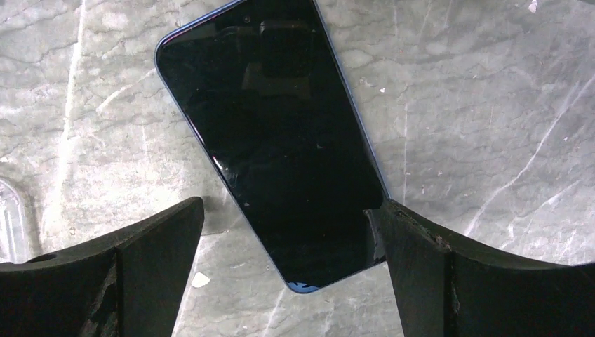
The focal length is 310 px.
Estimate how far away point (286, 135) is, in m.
0.147
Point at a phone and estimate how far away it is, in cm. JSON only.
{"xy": [248, 68], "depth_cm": 13.5}
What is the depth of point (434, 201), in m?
0.170
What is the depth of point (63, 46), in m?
0.127
